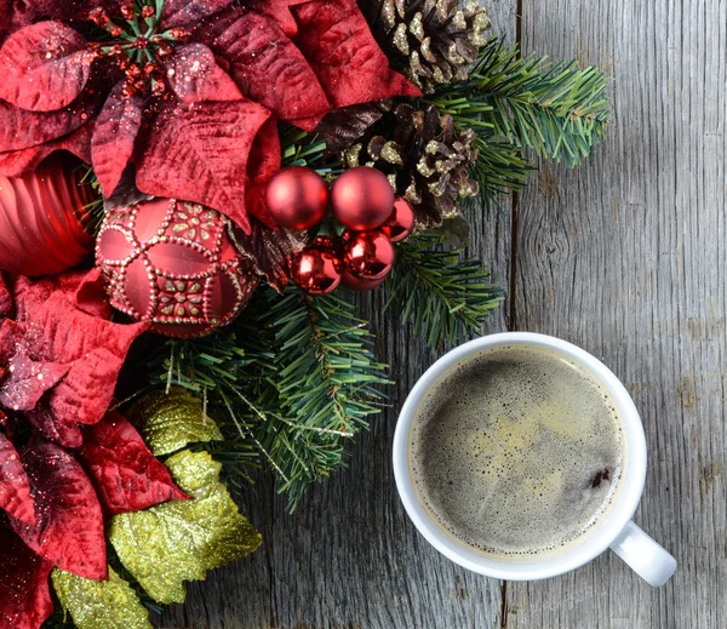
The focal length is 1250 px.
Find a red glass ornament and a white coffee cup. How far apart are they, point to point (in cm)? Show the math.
Red glass ornament: at (175, 266), depth ≈ 42.7 cm
White coffee cup: at (590, 541), depth ≈ 52.4 cm
Difference in the image plane ≈ 19.5 cm
Depth difference = 52.4 - 42.7 = 9.7 cm
Total distance = √(difference in the image plane² + depth difference²) = √(19.5² + 9.7²) = 21.8 cm
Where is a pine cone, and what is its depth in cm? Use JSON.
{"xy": [419, 160], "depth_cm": 45.2}
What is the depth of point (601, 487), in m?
0.53
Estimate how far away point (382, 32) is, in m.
0.45
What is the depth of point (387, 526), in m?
0.55
